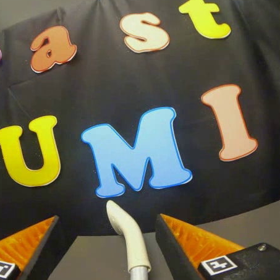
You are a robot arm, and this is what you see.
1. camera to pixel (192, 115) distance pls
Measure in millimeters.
661 mm.
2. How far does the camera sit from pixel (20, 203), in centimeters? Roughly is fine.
Pixel (20, 203) sits about 70 cm away.
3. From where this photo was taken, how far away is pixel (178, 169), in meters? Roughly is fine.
Estimated at 0.66 m.
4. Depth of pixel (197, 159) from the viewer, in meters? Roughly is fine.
It's about 0.66 m away.
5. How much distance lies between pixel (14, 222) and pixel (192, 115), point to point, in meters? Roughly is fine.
I'd say 0.88 m.
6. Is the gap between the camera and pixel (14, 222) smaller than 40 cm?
No
